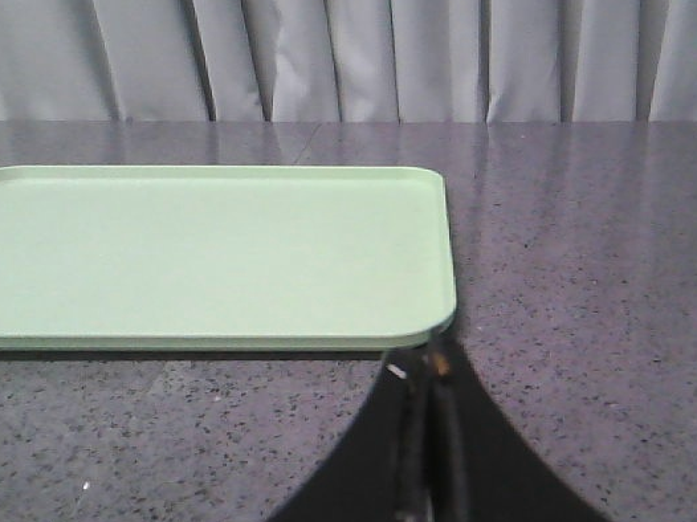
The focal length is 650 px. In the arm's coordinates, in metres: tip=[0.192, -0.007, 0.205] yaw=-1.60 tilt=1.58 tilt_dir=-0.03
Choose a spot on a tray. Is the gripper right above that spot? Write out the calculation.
Tray: pixel (118, 259)
Going straight down, the gripper lands: below the image
Offset right in the image: about -0.187 m
Offset up in the image: about 0.265 m
Image right, in the arm's axes = (cos(yaw), sin(yaw)) = (cos(-1.60), sin(-1.60)) = (-0.029, -1.000)
Image up, in the arm's axes = (-sin(yaw), cos(yaw)) = (1.000, -0.029)
Move = offset right * image right + offset up * image up = -0.187 * (-0.029, -1.000) + 0.265 * (1.000, -0.029) = (0.270, 0.179) m
Goal = tip + move = (0.192, -0.007) + (0.270, 0.179) = (0.462, 0.172) m
Length of the move = sqrt(0.270^2 + 0.179^2) = 0.324 m
Lined up (within 0.02 m)? 0.324 >= 0.02, so no
